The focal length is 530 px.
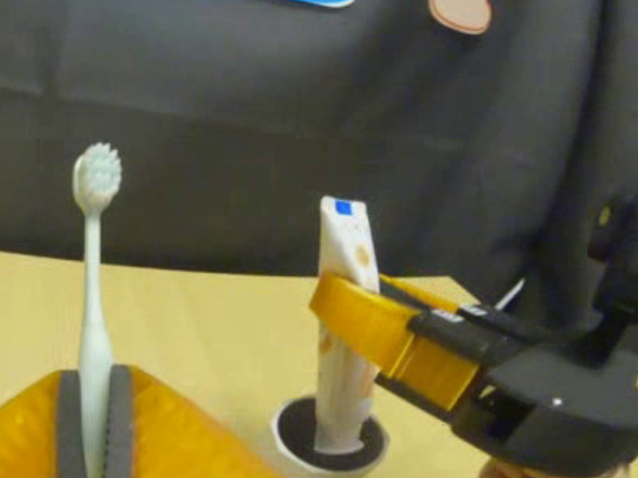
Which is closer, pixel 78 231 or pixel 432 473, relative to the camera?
pixel 432 473

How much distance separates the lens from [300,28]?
2.365 ft

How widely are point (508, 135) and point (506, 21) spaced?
0.812ft

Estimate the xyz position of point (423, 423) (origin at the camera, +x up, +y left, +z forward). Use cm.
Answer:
(-22.8, -13.5, 54.2)

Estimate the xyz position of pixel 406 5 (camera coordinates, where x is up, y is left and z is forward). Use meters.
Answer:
(0.411, -0.174, 0.784)

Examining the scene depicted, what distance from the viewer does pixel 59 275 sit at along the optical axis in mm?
578

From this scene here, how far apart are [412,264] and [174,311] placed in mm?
574

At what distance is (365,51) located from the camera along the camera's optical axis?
0.79m

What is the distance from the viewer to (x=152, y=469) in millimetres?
93

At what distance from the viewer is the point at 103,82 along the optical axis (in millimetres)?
632

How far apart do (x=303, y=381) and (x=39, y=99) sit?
0.53 m

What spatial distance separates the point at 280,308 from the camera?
0.70 m

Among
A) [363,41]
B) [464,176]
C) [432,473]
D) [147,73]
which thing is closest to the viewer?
[432,473]

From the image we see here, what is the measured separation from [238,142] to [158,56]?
19.0 cm

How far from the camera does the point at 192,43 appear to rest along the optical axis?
0.66m

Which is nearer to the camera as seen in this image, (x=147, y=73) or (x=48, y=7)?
(x=48, y=7)

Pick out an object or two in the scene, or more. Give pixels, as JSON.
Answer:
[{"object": "pale toothbrush", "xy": [93, 272]}, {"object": "white toothpaste tube", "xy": [344, 399]}, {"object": "white cup", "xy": [293, 464]}]

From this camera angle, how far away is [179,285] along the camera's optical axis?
0.67m
